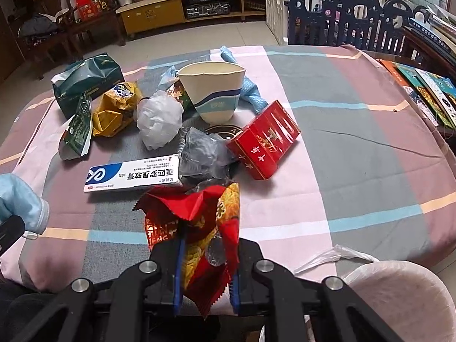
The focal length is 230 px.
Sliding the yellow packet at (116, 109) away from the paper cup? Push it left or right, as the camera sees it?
Left
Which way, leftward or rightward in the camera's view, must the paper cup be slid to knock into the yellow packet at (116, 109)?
Leftward
